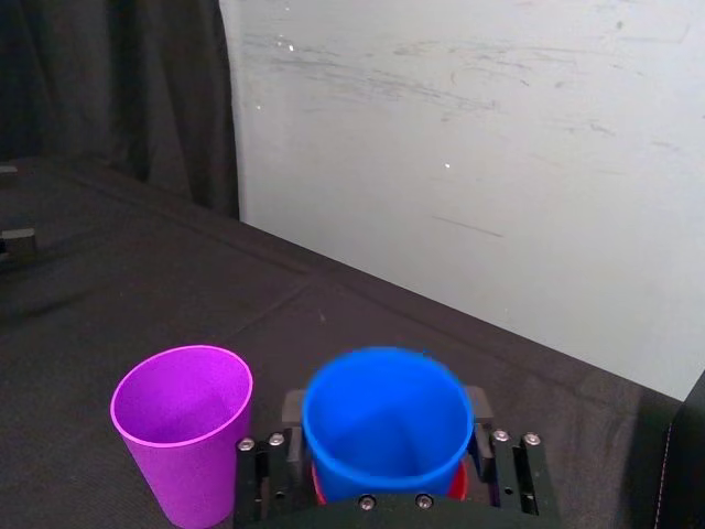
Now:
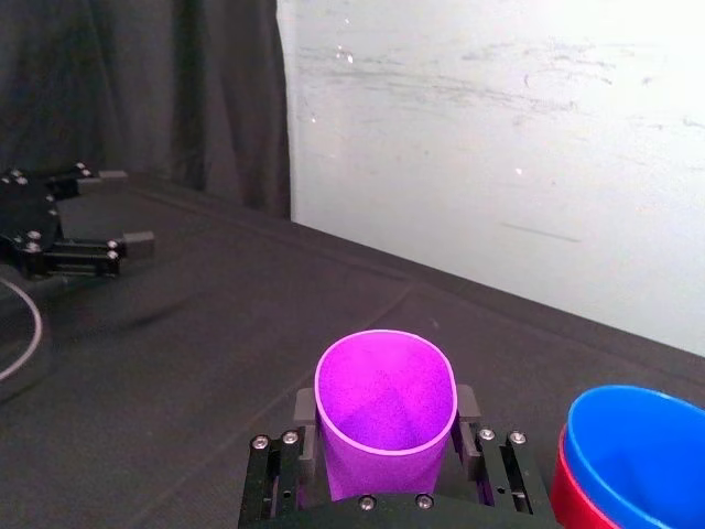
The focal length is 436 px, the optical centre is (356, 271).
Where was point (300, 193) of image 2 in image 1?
[248, 179]
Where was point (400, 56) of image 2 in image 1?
[337, 48]
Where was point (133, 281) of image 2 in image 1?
[42, 270]
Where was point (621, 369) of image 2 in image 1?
[483, 364]
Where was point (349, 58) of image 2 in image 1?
[290, 47]
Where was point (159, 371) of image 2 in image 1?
[43, 360]
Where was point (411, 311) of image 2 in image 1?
[304, 304]
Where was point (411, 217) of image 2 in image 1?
[351, 207]
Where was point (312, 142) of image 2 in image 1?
[257, 129]
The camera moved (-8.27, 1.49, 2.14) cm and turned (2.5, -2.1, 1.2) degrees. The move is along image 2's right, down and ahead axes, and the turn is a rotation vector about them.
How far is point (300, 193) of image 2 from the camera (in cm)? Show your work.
Match in image 1: (248, 179)
Lens distortion: small
Without the rotation = (248, 179) rotated by (-2.5, 2.1, -1.2) degrees = (264, 201)
Disparity in x = 264 - 300 = -36 px
Pixels from centre = 264 - 356 = -92 px
Depth = (focal length * move right - pixels from centre * move ahead) / disparity = (436 * (-8.27) - (-92) * 2.14) / (-36) = (-3605.72 - (-196.88)) / (-36) = -3408.84 / (-36) = 94.7 cm
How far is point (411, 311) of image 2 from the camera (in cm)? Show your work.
Match in image 1: (304, 304)
Lens distortion: small
Without the rotation = (304, 304) rotated by (-2.5, 2.1, -1.2) degrees = (321, 324)
Disparity in x = 321 - 411 = -90 px
Pixels from centre = 321 - 356 = -35 px
Depth = (focal length * move right - pixels from centre * move ahead) / disparity = (436 * (-8.27) - (-35) * 2.14) / (-90) = (-3605.72 - (-74.9)) / (-90) = -3530.82 / (-90) = 39.2 cm
